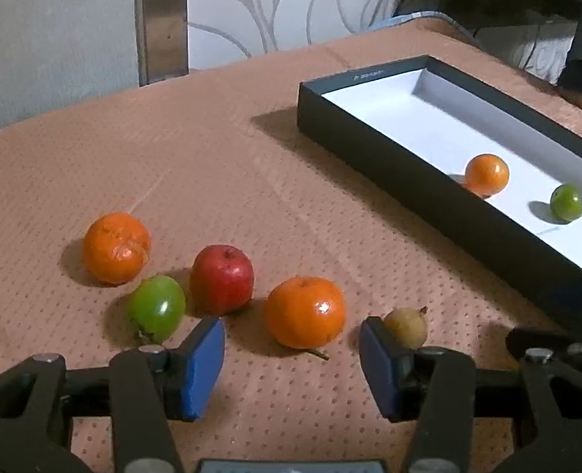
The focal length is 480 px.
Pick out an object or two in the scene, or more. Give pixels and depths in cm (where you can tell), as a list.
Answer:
- orange (306, 313): 21.8 cm
- brownish fruit (405, 327)

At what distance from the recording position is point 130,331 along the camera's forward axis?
9.25 inches

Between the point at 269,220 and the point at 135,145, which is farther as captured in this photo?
the point at 135,145

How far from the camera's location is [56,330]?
0.23 meters

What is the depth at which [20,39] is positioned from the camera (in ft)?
1.31

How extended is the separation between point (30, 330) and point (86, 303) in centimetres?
3.5

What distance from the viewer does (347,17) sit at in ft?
2.36

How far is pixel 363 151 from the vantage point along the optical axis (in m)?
0.34

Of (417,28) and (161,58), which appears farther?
(417,28)

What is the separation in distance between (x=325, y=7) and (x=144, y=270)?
570 mm

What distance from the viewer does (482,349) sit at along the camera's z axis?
0.24m

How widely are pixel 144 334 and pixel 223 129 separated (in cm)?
22.3

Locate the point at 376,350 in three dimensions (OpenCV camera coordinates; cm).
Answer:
(2.3, 3.1, 12.7)

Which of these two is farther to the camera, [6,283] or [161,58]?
[161,58]

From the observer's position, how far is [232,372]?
0.732ft

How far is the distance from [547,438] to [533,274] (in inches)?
8.78

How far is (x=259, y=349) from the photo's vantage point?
0.770 ft

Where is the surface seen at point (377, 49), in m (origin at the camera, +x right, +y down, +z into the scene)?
(0.110, -0.238, 0.575)
